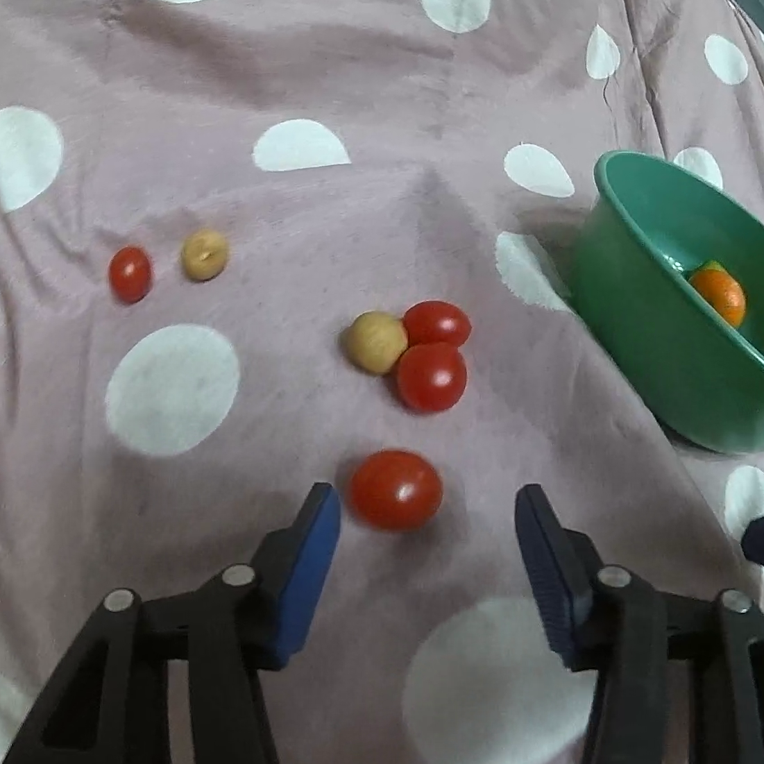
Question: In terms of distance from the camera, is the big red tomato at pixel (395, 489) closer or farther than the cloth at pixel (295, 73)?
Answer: closer

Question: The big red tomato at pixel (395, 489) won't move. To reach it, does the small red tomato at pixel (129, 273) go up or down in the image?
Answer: down

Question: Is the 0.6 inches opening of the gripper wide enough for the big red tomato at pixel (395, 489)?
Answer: no

